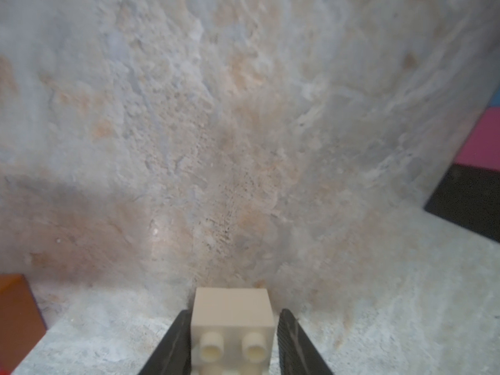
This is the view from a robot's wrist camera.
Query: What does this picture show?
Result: A close view of a mottled grey and brown surface, with a cream block between dark gripper fingers at the bottom, an orange-brown object at the left edge, and black, pink and blue shapes at the right edge.
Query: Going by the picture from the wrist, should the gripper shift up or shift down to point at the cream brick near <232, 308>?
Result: Up.
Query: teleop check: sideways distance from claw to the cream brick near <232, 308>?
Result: 1 millimetre left.
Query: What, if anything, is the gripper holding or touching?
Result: A cream toy brick with round studs.
